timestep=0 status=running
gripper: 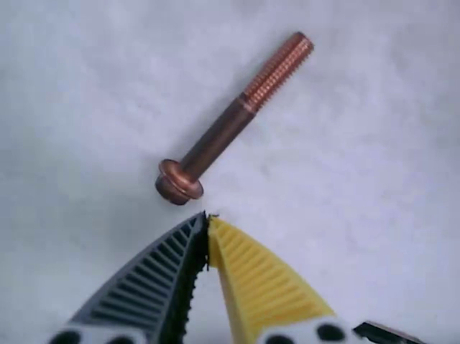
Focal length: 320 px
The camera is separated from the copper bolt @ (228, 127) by 120 millimeters.
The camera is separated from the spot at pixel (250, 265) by 101 millimeters.
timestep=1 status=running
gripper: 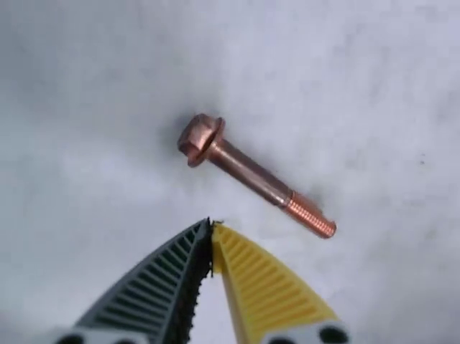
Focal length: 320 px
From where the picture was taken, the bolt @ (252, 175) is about 126 millimeters away.
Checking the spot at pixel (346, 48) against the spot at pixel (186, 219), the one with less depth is the spot at pixel (346, 48).
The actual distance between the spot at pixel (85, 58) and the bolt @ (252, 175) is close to 74 millimeters.
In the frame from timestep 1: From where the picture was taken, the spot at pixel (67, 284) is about 169 millimeters away.
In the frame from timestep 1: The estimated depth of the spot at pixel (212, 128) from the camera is 116 millimeters.
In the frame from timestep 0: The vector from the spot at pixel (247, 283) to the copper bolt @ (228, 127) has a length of 56 millimeters.
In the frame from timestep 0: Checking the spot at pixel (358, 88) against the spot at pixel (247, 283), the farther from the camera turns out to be the spot at pixel (358, 88).
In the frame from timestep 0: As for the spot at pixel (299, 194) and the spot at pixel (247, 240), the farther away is the spot at pixel (299, 194).
